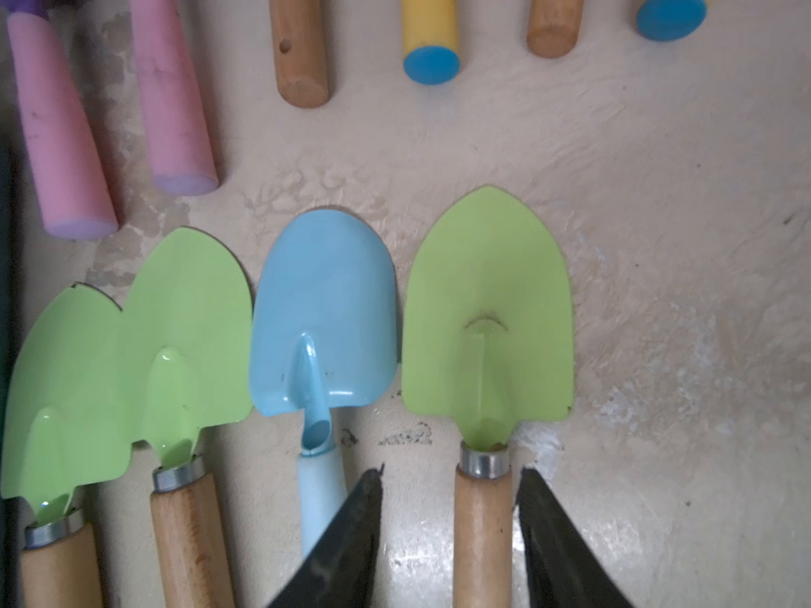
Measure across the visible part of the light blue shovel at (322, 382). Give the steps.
True span ≈ 6.1 cm
Edges: (249, 377), (387, 388)
Apparent span = √((387 − 249)² + (388 − 377)²) = 138 px
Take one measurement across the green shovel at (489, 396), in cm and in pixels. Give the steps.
True span ≈ 7.3 cm
Edges: (402, 396), (573, 396)
Apparent span = 573 − 402 = 171 px
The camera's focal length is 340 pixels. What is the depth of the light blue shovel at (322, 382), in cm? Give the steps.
Depth = focal length × true span ÷ apparent span = 340 × 6.1 ÷ 138 = 15.0 cm
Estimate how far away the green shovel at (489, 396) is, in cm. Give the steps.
Depth = focal length × true span ÷ apparent span = 340 × 7.3 ÷ 171 = 14.5 cm
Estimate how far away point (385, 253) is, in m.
0.163
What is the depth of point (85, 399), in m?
0.167
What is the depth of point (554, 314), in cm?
14.9
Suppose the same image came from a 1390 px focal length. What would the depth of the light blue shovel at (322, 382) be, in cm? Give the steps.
Depth = focal length × true span ÷ apparent span = 1390 × 6.1 ÷ 138 = 61.4 cm
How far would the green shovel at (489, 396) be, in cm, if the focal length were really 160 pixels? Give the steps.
Depth = focal length × true span ÷ apparent span = 160 × 7.3 ÷ 171 = 6.8 cm
